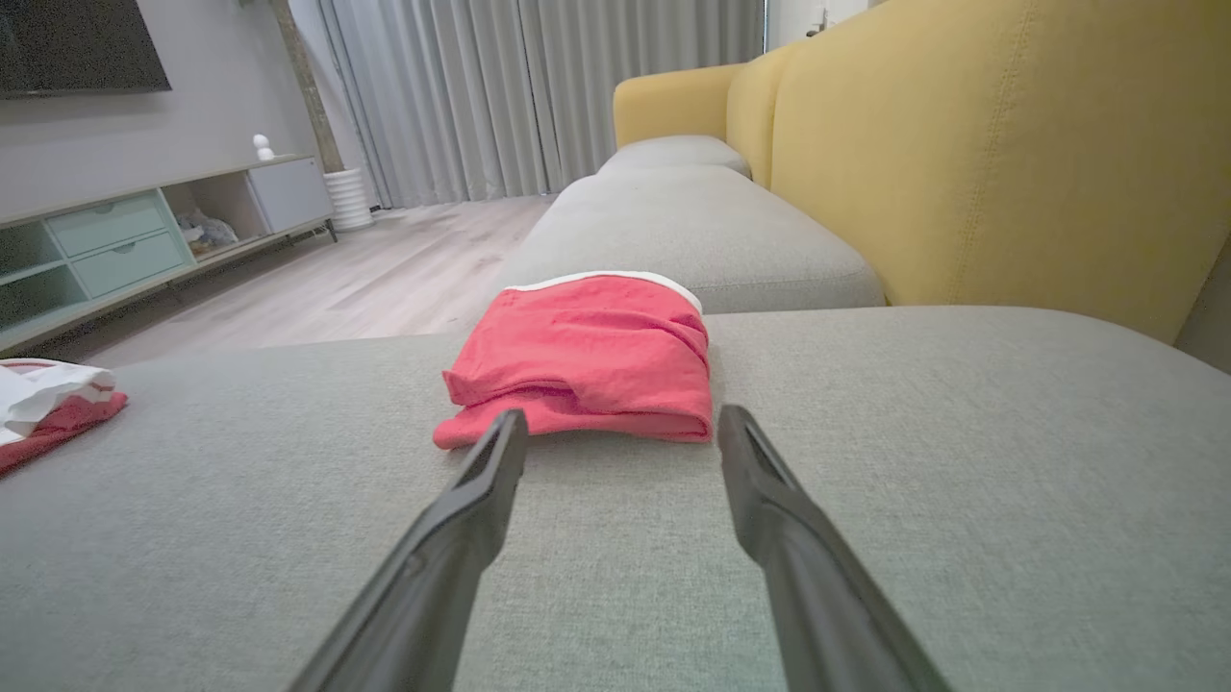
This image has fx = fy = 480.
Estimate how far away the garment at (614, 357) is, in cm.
28.3
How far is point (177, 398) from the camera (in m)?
0.382
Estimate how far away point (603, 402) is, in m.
0.235
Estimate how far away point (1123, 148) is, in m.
0.433
